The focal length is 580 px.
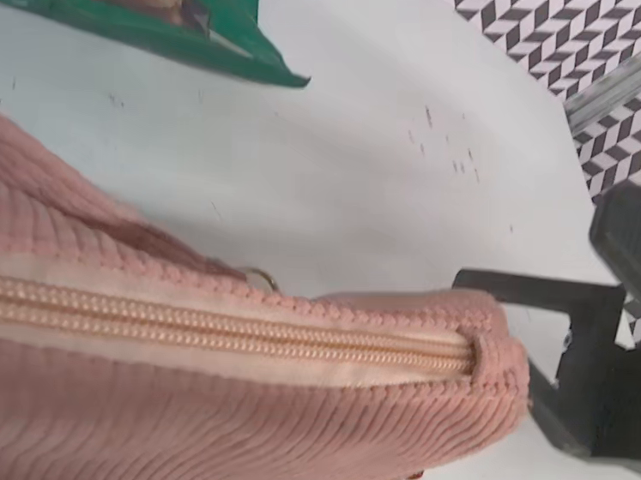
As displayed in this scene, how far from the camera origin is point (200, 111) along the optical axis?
1.036 ft

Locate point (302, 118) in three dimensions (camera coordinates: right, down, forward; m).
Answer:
(-0.008, -0.071, 0.376)

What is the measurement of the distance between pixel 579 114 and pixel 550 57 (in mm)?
119

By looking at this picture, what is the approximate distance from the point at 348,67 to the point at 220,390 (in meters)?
0.35

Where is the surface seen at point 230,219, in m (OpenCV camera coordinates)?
(-0.042, -0.008, 0.300)

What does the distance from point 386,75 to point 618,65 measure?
19.29 inches

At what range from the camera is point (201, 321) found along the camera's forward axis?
5.07 inches

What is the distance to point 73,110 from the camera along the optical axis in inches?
10.43

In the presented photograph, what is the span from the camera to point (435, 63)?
1.854 feet

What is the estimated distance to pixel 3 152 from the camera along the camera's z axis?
0.22m

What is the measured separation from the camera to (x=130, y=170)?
27.2 centimetres

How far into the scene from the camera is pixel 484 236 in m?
0.49

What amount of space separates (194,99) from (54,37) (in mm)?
68

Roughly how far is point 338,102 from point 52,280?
321 mm

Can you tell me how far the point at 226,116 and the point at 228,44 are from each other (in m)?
0.04

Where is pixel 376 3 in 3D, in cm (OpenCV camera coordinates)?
(5.5, -19.8, 52.4)

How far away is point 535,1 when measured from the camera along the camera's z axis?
663 mm

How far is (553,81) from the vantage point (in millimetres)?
791
